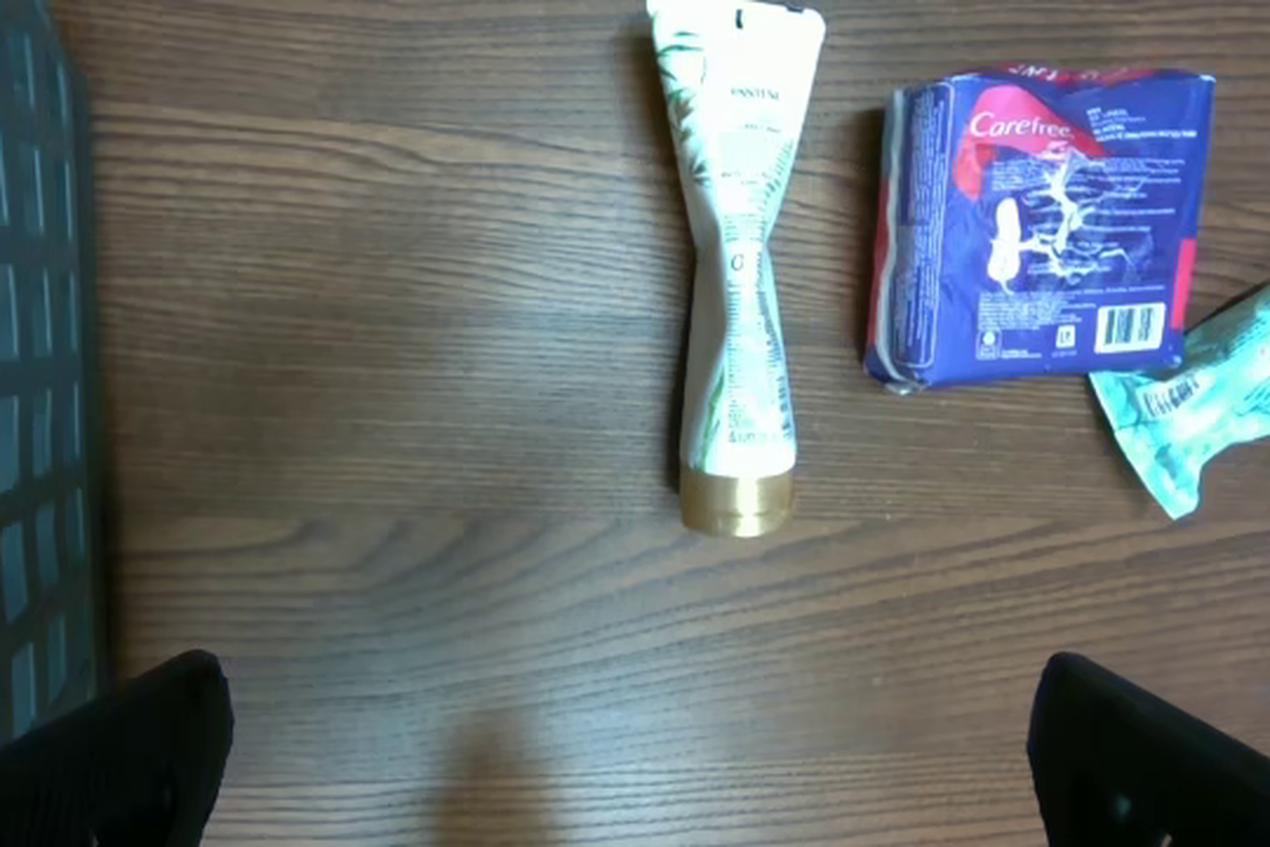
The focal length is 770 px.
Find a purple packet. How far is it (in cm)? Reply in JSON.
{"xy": [1045, 161], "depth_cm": 28.9}
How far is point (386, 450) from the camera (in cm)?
32.2
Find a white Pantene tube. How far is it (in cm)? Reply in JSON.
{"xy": [737, 48], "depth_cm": 28.6}
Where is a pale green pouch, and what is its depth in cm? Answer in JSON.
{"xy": [1254, 384], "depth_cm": 35.9}
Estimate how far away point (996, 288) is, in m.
0.298
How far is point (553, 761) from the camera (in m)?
0.353
